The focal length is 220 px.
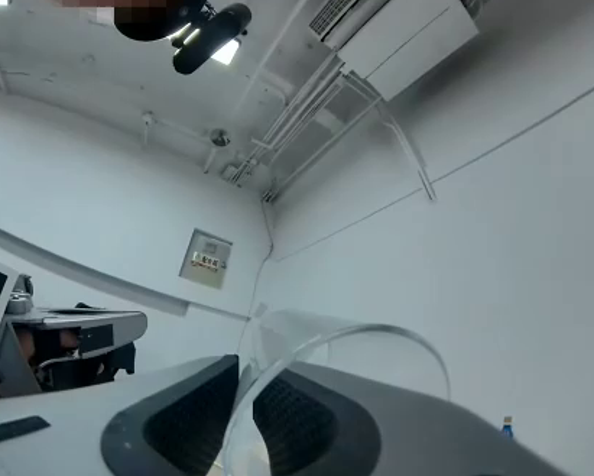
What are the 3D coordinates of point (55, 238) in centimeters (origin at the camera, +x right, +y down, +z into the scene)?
(-209.8, -4.5, 119.7)

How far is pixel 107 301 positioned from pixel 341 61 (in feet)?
9.233

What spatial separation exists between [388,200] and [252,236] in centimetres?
155.4

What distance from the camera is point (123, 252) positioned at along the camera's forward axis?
157.5 cm

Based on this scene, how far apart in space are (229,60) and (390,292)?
1.822m

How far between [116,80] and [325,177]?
2.430 metres

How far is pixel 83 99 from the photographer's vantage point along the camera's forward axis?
1.530 meters

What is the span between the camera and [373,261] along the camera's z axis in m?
1.427

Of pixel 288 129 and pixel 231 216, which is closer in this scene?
pixel 288 129

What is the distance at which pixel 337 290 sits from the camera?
1.577 m

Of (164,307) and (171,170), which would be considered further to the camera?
(171,170)

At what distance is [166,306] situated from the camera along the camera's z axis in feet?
5.713

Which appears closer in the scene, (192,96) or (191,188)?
(192,96)

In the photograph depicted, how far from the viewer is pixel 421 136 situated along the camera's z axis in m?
1.426

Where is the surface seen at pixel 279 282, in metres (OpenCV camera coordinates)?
(-0.168, 0.456, 2.198)

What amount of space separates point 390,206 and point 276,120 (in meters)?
1.309

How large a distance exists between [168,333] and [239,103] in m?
2.208

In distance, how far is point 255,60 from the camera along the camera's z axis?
1585 mm

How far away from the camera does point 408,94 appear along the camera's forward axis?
5.309 ft

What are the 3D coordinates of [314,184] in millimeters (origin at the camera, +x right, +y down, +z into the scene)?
(192, -565, 2338)

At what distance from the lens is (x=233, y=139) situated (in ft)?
7.434
